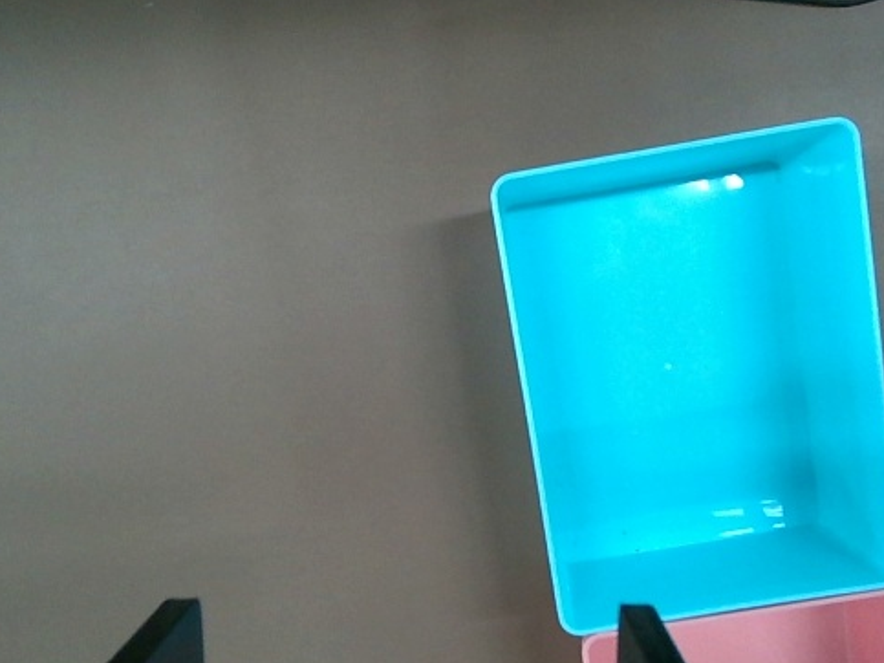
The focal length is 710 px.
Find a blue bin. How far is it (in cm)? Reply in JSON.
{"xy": [692, 308], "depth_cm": 56.0}
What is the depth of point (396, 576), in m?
0.58
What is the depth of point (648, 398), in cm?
56.9
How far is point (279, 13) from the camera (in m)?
0.54
